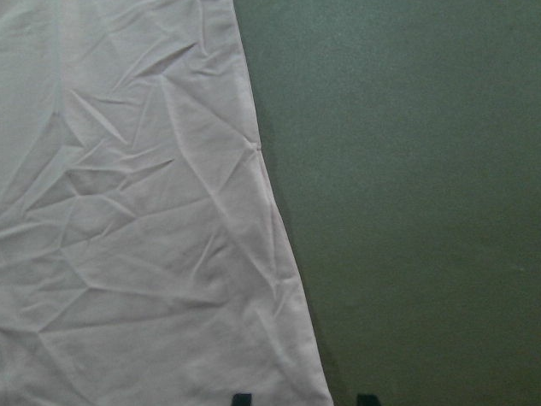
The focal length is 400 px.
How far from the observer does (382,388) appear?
0.164 m

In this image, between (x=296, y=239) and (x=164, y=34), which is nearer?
(x=296, y=239)

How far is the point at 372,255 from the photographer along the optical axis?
18.1 centimetres

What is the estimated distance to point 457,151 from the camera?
19.0 cm

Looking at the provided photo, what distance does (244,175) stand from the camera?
201 mm

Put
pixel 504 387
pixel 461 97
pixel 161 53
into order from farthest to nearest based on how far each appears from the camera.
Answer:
1. pixel 161 53
2. pixel 461 97
3. pixel 504 387

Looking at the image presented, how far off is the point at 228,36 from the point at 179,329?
165mm

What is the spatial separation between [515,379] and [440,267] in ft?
0.167

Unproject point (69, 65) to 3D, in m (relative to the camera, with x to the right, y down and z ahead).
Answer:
(-0.122, -0.084, 0.240)

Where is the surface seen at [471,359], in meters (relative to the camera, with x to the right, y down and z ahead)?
(0.083, 0.065, 0.163)

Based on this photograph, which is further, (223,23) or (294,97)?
(223,23)

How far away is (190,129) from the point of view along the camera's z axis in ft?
0.704

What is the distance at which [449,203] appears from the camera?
0.184 metres

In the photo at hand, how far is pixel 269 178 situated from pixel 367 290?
72mm

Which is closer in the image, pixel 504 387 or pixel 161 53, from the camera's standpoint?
pixel 504 387

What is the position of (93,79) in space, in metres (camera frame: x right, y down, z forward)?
(-0.105, -0.073, 0.234)

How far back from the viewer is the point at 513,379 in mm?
158

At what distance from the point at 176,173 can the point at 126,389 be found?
0.105 meters

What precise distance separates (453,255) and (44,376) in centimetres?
19.7

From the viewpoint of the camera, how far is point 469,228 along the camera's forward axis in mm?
179

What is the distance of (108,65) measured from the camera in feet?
0.774

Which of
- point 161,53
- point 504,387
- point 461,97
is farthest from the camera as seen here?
point 161,53

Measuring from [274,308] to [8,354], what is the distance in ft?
0.435
